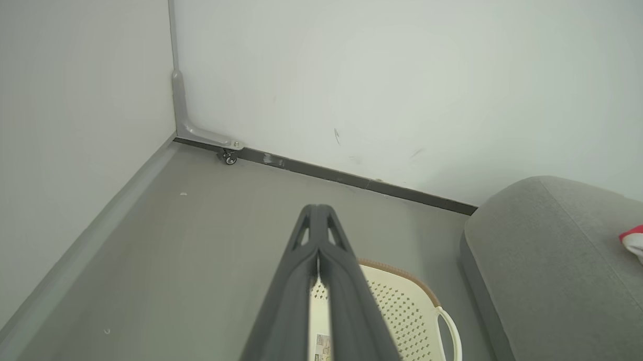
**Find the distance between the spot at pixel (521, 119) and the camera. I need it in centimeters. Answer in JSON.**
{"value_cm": 74}

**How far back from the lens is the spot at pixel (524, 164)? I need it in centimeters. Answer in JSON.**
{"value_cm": 83}

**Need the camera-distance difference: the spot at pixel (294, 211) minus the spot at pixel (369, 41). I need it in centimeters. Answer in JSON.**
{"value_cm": 13}

